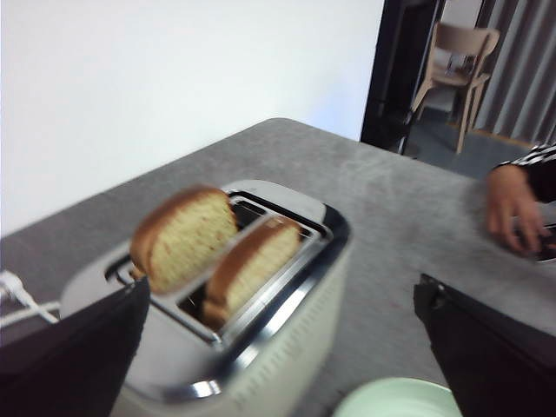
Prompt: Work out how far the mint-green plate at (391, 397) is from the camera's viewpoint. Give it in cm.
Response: 42.0 cm

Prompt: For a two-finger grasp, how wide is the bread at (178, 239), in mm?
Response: 64 mm

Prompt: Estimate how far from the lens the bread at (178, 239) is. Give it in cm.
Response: 32.3 cm

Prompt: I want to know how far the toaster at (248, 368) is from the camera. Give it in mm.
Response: 266 mm

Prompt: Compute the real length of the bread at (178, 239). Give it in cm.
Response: 10.0 cm

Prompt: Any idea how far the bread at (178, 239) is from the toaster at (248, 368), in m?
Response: 0.118 m

